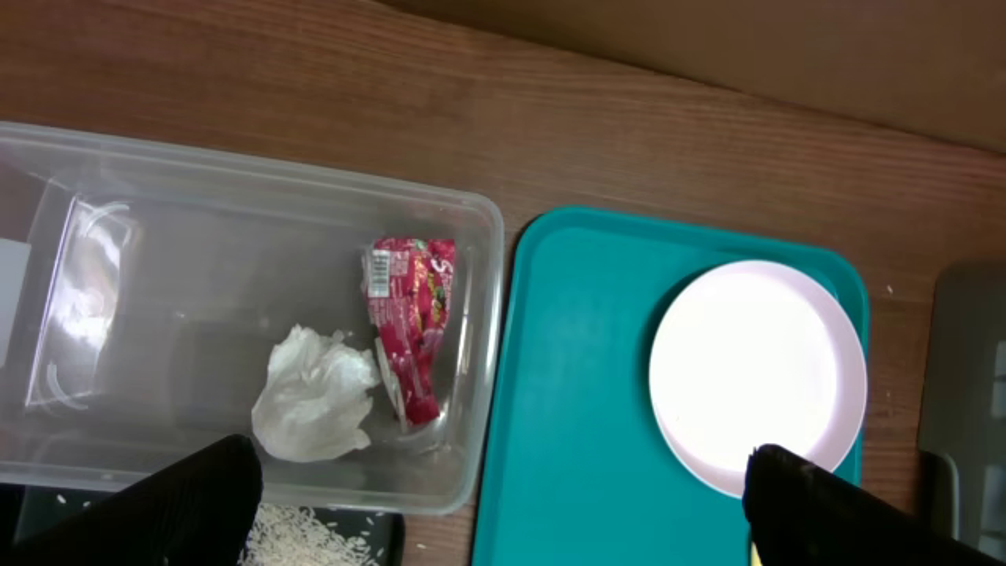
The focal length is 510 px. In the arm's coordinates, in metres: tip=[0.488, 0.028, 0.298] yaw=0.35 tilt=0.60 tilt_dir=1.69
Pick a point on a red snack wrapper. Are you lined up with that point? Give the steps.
Red snack wrapper: pixel (411, 264)
Going straight down, the gripper lands at: (442, 377)
Error right in the picture ≈ -0.026 m
Error up in the picture ≈ 0.082 m
Picture right, in the arm's axes = (cos(yaw), sin(yaw)) = (cos(0.35), sin(0.35)) = (0.939, 0.343)
Picture up, in the arm's axes = (-sin(yaw), cos(yaw)) = (-0.343, 0.939)
Move = error right * picture right + error up * picture up = -0.026 * (0.939, 0.343) + 0.082 * (-0.343, 0.939) = (-0.053, 0.068) m
New position = tip + move = (0.488, 0.028) + (-0.053, 0.068) = (0.435, 0.096) m
Length of the move = sqrt((-0.053)^2 + 0.068^2) = 0.086 m
Lined up (within 0.02 m)? 0.086 >= 0.02, so no
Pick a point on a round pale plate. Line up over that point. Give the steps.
Round pale plate: pixel (756, 356)
Going straight down, the gripper lands at: (442, 377)
Error right in the picture ≈ 0.260 m
Error up in the picture ≈ 0.017 m
Picture right, in the arm's axes = (cos(yaw), sin(yaw)) = (cos(0.35), sin(0.35)) = (0.939, 0.343)
Picture up, in the arm's axes = (-sin(yaw), cos(yaw)) = (-0.343, 0.939)
Move = error right * picture right + error up * picture up = 0.260 * (0.939, 0.343) + 0.017 * (-0.343, 0.939) = (0.238, 0.105) m
New position = tip + move = (0.488, 0.028) + (0.238, 0.105) = (0.726, 0.133) m
Length of the move = sqrt(0.238^2 + 0.105^2) = 0.260 m
Already lined up (within 0.02 m)? 0.260 >= 0.02, so no
